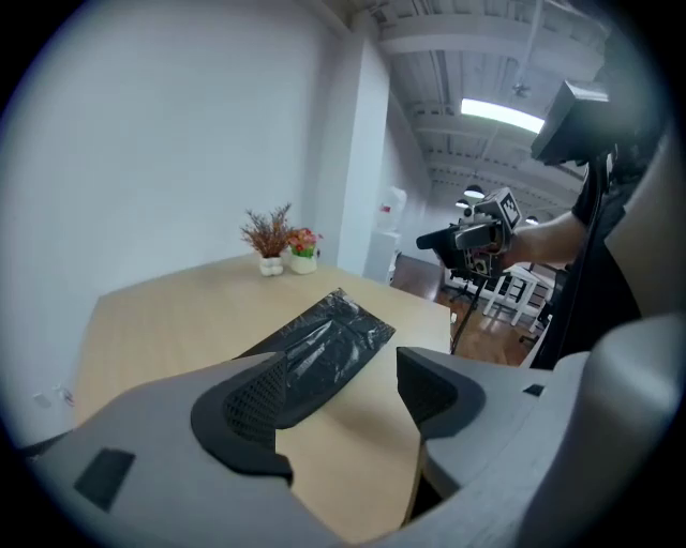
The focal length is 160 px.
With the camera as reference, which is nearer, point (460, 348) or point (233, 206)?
point (233, 206)

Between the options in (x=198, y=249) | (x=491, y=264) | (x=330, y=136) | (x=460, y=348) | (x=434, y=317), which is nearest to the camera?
(x=491, y=264)

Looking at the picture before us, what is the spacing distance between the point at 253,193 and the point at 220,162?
240 millimetres

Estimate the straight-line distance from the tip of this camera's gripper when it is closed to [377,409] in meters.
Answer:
0.229

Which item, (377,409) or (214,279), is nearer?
(377,409)

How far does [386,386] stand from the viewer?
0.893 ft

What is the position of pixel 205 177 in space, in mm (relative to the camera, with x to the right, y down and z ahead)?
(-606, -428, 530)

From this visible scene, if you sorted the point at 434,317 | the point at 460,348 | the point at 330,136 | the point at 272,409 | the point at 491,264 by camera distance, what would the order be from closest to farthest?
the point at 272,409
the point at 491,264
the point at 434,317
the point at 330,136
the point at 460,348

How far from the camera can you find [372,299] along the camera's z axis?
571 millimetres

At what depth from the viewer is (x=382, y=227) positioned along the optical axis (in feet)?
5.739

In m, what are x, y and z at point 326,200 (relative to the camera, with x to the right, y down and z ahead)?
(-0.115, -0.543, 1.148)

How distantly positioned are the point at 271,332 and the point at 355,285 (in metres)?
0.379

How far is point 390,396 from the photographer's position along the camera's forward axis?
0.253 metres

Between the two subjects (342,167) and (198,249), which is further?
(342,167)

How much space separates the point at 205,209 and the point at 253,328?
2.061ft

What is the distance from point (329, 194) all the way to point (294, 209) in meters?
0.284

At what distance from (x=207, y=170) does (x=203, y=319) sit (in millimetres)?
644

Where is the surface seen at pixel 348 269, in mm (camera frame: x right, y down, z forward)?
(64, -35, 1452)

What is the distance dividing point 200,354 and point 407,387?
1.359 feet

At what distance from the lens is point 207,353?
0.906 feet

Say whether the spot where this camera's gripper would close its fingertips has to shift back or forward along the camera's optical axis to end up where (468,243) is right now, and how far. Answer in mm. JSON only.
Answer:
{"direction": "forward", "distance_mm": 82}

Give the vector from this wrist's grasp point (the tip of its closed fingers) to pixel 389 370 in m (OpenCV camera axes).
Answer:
(0.094, 0.156, 0.197)

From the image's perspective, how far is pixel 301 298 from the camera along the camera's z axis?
0.534 m

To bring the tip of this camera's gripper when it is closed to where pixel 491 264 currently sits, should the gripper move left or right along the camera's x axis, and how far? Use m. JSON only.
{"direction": "right", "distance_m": 0.241}

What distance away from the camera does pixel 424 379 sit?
6.2 cm

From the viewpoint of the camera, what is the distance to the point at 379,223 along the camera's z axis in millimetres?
1747

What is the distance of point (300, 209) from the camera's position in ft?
3.614
